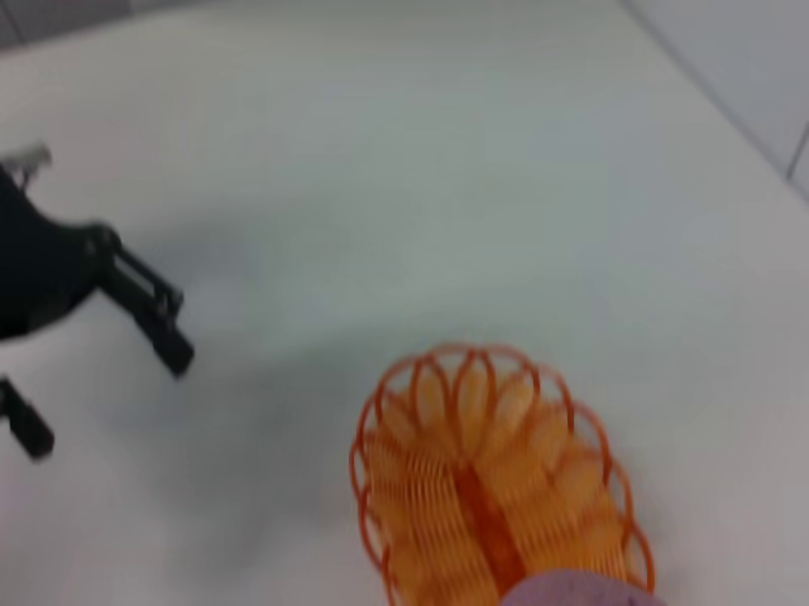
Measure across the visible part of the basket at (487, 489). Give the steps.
Real span ≈ 13.9 cm
Opposite edges: (351, 484), (617, 463)
Apparent span = √((617 - 351)² + (484 - 463)²) = 267 px
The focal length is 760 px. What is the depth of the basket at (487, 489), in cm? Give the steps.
Distance from the camera = focal length · real span / apparent span = 760 · 13.9 / 267 = 39.6 cm
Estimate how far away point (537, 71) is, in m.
0.594
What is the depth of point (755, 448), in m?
0.404
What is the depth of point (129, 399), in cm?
44.7
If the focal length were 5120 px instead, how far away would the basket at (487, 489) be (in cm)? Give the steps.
Distance from the camera = focal length · real span / apparent span = 5120 · 13.9 / 267 = 266.5 cm
